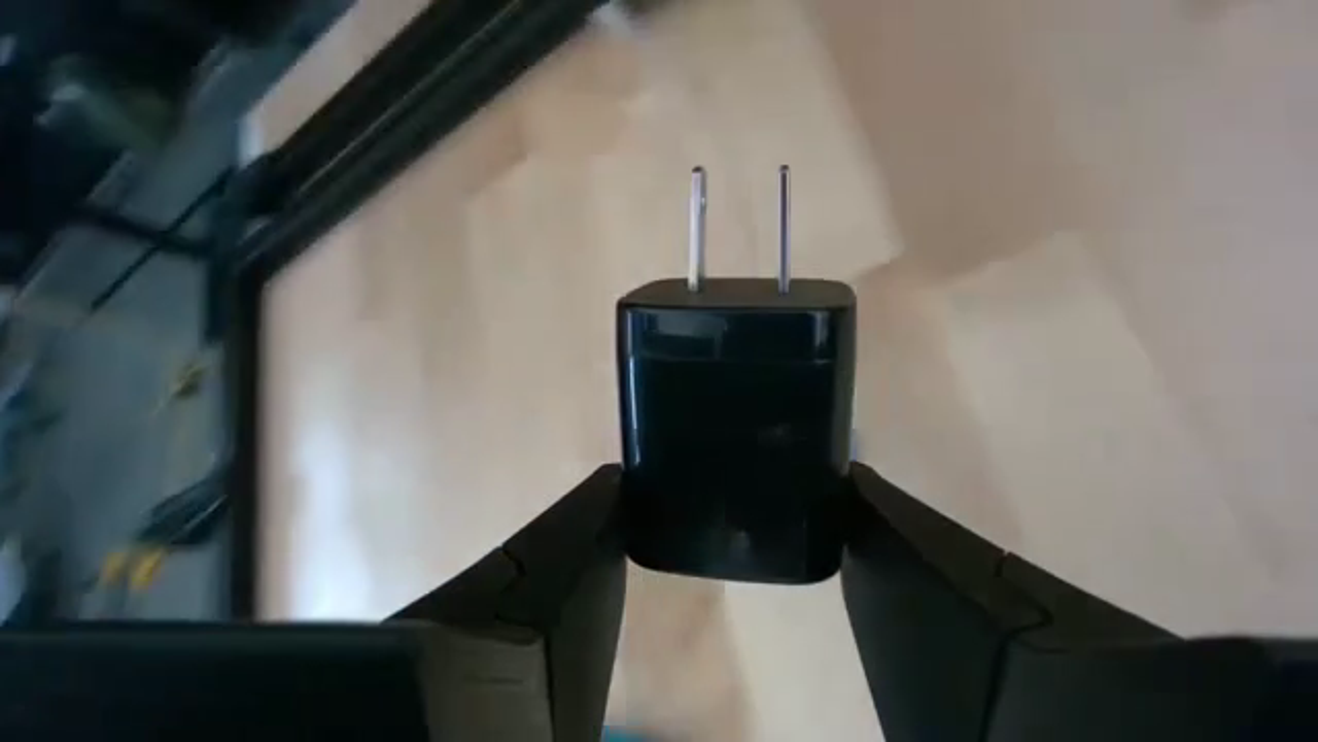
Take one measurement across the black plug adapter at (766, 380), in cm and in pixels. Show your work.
Actual size: about 3.2 cm
Opposite edges: (619, 372), (853, 385)
Size in pixels = sqrt((853 - 619)^2 + (385 - 372)^2) = 234 px
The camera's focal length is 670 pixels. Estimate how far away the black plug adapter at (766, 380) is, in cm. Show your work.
Distance from the camera = focal length * actual size / size in pixels = 670 * 3.2 / 234 = 9.2 cm
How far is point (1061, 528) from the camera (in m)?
0.17
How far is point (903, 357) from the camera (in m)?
0.20
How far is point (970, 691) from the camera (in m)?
0.06
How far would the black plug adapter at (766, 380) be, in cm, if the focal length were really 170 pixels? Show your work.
Distance from the camera = focal length * actual size / size in pixels = 170 * 3.2 / 234 = 2.3 cm
